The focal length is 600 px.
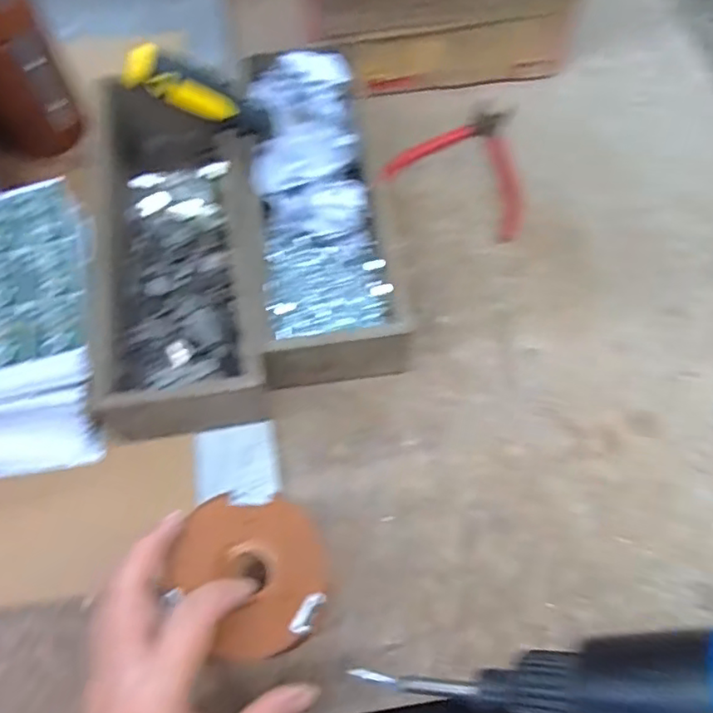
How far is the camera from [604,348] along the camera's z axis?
0.448 meters

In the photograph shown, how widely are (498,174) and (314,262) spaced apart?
0.591 ft

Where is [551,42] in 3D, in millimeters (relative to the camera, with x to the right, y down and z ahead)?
(171, -276, 541)

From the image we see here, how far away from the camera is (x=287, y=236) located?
46.6 cm

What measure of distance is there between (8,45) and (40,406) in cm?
27.4

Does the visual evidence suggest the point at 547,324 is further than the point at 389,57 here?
No

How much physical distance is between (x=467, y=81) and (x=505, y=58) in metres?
0.036

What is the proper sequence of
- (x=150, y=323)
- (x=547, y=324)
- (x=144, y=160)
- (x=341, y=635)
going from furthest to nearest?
(x=144, y=160)
(x=547, y=324)
(x=150, y=323)
(x=341, y=635)

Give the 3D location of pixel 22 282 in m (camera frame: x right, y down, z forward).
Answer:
(-0.221, -0.048, 0.386)

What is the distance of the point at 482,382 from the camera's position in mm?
431

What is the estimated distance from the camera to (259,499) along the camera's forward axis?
0.986ft

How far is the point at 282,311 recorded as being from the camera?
1.394 feet

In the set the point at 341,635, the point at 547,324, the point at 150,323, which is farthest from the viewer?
the point at 547,324

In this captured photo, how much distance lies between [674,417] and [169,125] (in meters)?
0.480

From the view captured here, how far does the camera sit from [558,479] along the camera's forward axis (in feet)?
1.323

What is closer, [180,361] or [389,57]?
[180,361]

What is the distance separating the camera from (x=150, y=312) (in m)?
0.407

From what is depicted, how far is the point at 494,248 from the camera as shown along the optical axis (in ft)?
1.587

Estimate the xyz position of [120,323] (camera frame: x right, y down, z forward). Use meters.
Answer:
(-0.160, -0.022, 0.397)

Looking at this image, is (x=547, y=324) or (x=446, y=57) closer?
(x=547, y=324)

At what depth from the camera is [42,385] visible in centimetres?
36.0

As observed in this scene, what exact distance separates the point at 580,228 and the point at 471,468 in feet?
0.751

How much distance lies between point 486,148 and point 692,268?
0.630ft
